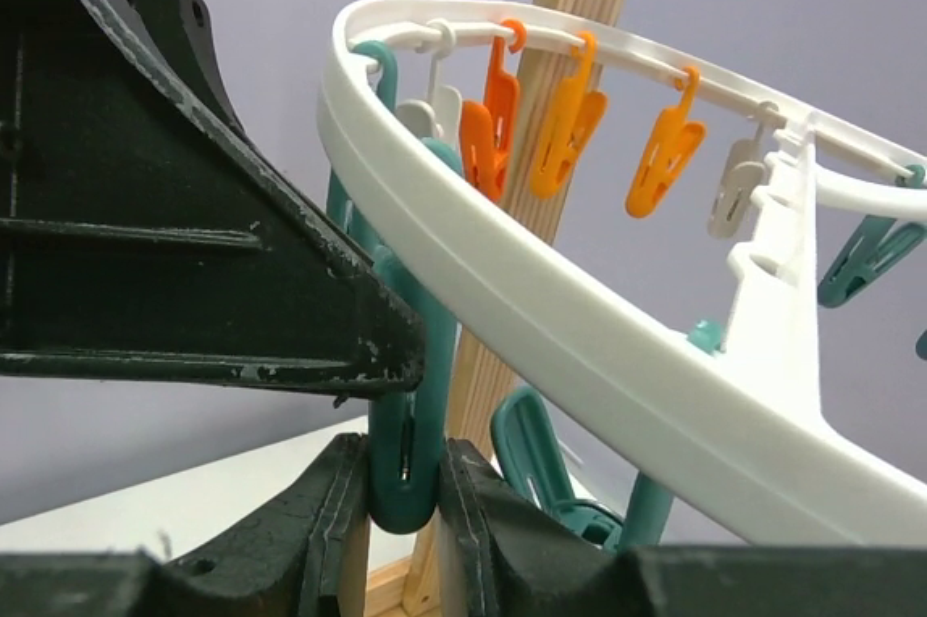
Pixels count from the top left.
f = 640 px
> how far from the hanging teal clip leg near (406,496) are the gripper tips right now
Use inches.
1.1 in
